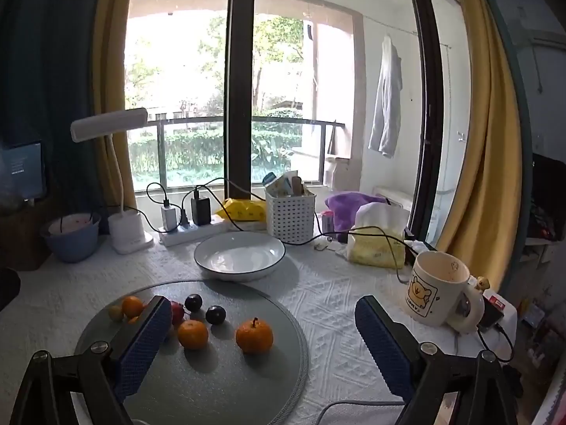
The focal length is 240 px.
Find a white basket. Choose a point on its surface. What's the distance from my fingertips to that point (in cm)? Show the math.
Where the fingertips would meet: pixel (263, 295), depth ≈ 12.9 cm
White basket: pixel (288, 215), depth ≈ 49.6 cm
Ahead = object depth − fingertip depth = 49.6 − 12.9 = 36.7 cm
Right of the fingertips ≈ 5.4 cm
Down from the fingertips ≈ -6.4 cm
Straight-line distance = √(ahead² + right² + down²) = √(36.7² + 5.4² + (-6.4)²) = 37.6 cm
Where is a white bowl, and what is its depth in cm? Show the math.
Location: (236, 256)
Edges: (194, 256), (283, 256)
Size in pixels = 283 − 194 = 89 px
Real size ≈ 16.5 cm
Distance from the camera = focal length × real size ÷ size in pixels = 240 × 16.5 ÷ 89 = 44.5 cm
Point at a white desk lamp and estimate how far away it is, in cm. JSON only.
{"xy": [129, 237], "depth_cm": 52.2}
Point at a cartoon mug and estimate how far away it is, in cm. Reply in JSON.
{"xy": [438, 283], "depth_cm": 24.6}
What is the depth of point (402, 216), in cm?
41.1
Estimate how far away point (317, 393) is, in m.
0.207
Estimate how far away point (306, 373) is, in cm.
23.1
